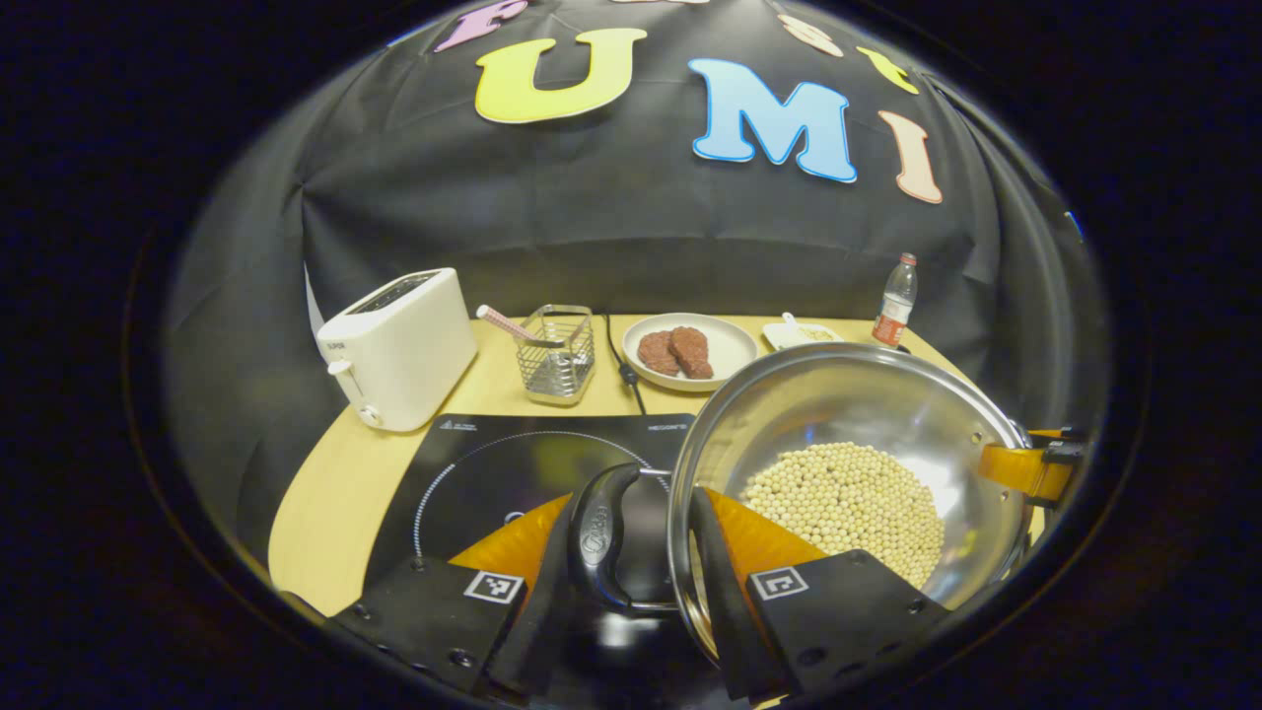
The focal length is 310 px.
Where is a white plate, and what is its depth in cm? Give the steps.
Position in the image: (734, 348)
Opposite edges: (623, 352), (757, 352)
Span in pixels = 757 - 623 = 134 px
Actual span ~ 21.8 cm
Depth = focal length * actual span / span in pixels = 310 * 21.8 / 134 = 50.4 cm
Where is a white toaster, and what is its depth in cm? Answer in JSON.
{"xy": [396, 341], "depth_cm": 28.6}
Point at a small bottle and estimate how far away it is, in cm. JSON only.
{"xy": [887, 314], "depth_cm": 44.3}
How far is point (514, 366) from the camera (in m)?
0.48
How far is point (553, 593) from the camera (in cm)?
6.3
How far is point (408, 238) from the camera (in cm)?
48.5
